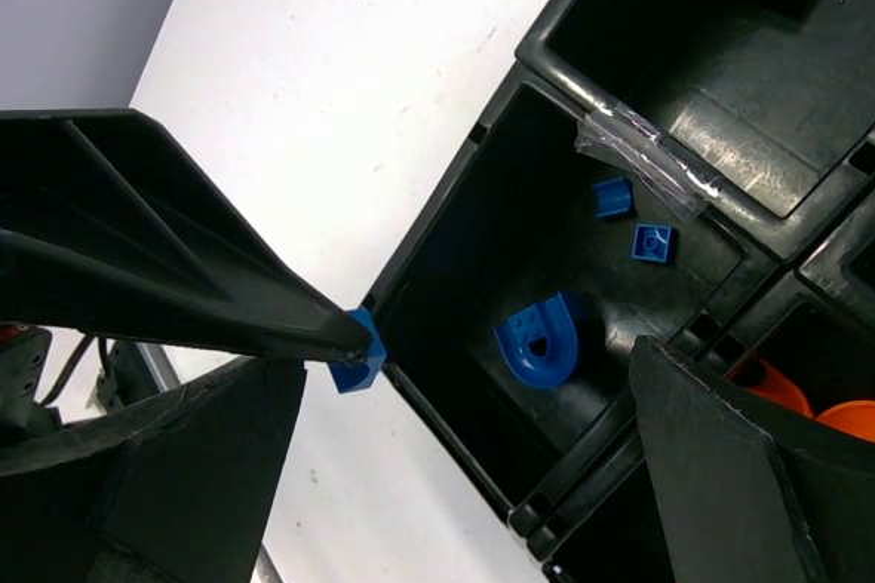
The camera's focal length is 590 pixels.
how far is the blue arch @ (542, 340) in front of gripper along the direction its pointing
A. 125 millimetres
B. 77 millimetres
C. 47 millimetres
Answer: B
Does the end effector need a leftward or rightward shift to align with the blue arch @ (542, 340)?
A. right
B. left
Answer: A
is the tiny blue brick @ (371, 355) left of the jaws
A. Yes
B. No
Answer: A
